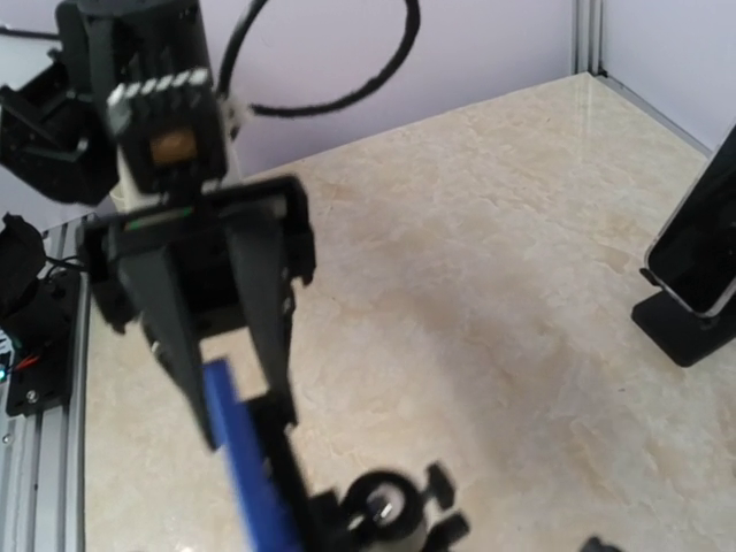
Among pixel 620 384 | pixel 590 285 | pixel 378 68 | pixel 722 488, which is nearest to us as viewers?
pixel 722 488

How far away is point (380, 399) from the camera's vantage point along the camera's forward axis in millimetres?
462

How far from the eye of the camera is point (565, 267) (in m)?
0.526

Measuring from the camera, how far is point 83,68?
0.274m

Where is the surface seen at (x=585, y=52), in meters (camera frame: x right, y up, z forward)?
(0.325, 0.325, 0.790)

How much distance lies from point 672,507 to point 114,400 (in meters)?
0.467

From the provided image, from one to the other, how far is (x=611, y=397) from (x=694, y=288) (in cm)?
10.3

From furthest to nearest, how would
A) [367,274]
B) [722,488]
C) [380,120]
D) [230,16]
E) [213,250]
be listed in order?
1. [380,120]
2. [230,16]
3. [367,274]
4. [722,488]
5. [213,250]

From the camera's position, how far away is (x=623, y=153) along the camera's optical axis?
2.071 ft

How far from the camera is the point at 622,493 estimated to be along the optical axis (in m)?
0.368

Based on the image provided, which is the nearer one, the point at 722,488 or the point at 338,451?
the point at 722,488

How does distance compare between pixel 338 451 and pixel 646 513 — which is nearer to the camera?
pixel 646 513

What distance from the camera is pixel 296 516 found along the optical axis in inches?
6.48

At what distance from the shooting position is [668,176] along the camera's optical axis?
23.17 inches

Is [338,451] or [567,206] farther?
[567,206]

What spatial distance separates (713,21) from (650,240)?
0.268 m

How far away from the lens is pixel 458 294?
1.728 ft

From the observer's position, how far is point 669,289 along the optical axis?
41.8 cm

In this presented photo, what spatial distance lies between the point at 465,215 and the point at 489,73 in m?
0.301

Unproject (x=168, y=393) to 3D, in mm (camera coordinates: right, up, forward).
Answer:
(-173, -105, 505)

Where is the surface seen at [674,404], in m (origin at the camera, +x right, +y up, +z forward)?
(0.236, -0.097, 0.407)

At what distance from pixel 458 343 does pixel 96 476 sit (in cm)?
32.7

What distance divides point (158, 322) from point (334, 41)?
584 millimetres
